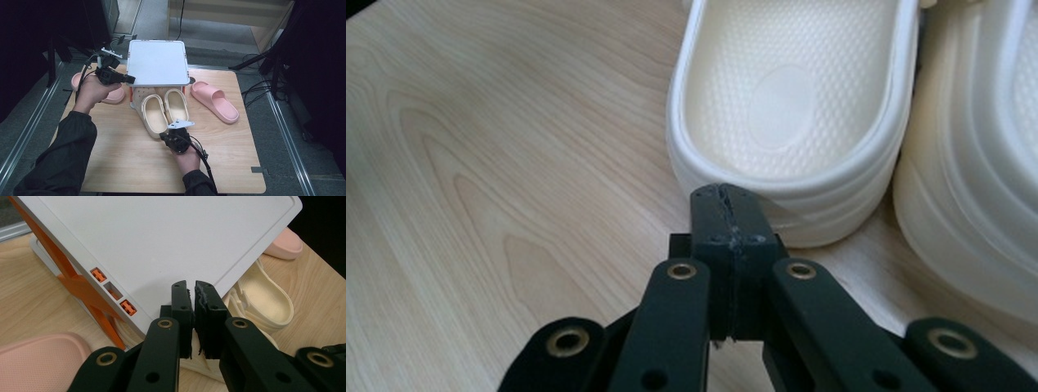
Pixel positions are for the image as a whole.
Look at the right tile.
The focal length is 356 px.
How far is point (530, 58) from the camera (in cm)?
23.9
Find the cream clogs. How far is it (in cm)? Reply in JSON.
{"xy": [790, 104], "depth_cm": 13.7}
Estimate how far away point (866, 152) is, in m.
0.111
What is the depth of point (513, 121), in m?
0.211
